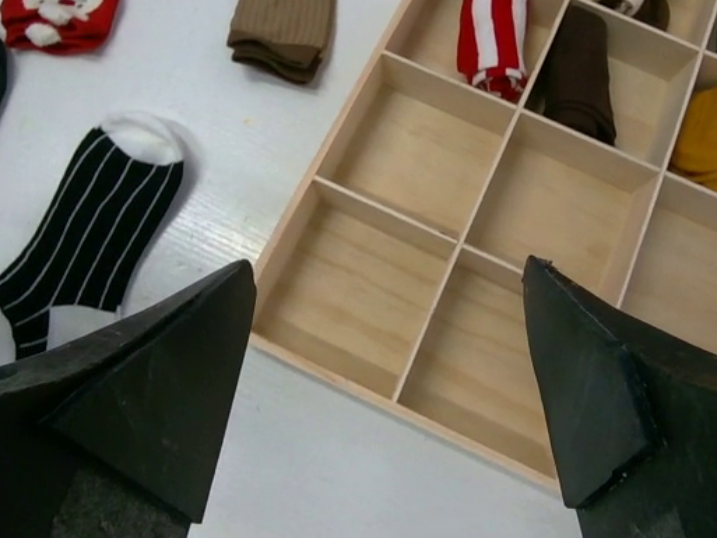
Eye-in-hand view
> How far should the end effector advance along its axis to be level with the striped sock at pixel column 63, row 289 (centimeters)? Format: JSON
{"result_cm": 11.4}
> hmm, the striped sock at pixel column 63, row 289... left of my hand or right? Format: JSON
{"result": "left"}
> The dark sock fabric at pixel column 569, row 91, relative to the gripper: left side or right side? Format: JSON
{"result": "right"}
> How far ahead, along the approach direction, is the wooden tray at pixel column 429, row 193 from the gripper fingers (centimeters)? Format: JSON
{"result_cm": 19.2}
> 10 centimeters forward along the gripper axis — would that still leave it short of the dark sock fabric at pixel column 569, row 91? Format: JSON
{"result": true}
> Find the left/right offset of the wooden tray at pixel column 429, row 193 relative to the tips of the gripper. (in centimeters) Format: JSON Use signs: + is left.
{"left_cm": -2.2}
